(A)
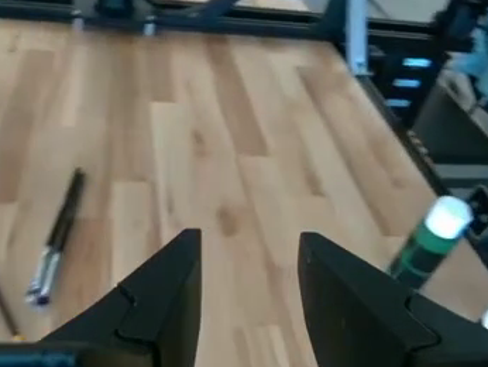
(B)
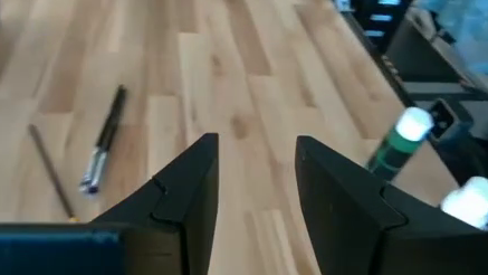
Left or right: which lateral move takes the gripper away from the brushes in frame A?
right
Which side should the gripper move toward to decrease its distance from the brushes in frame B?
left
